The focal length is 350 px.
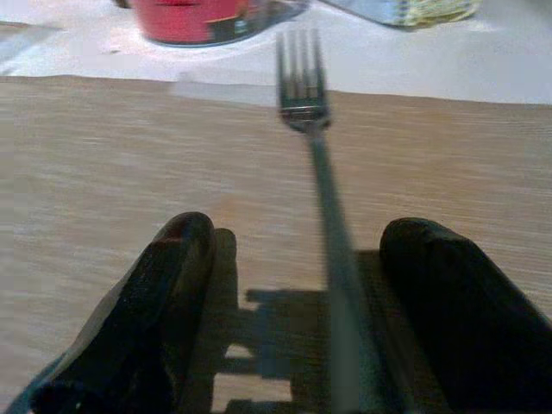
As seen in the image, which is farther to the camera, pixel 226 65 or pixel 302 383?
pixel 226 65

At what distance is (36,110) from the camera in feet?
0.60

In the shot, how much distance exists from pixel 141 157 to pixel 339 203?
87 millimetres

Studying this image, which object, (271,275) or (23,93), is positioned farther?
(23,93)

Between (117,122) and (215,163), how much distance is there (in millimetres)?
64

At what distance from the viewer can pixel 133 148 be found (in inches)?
6.05

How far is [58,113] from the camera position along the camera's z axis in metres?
0.18

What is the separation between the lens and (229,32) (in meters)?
0.25

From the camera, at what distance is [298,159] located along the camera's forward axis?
144 millimetres

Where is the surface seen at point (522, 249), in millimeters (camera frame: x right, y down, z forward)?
(77, 15, 107)

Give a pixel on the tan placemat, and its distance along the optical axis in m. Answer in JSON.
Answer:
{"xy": [104, 165], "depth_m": 0.146}

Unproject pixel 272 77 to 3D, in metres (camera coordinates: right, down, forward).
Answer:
(-0.002, -0.074, 0.203)

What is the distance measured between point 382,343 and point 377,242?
0.111 feet

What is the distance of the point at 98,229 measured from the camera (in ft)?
0.39

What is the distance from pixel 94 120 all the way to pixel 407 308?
0.545 ft

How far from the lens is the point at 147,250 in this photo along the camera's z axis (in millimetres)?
76

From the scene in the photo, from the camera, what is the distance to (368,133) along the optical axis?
0.509ft

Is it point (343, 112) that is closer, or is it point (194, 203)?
point (194, 203)

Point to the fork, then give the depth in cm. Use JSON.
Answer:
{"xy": [316, 147], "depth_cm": 14.9}
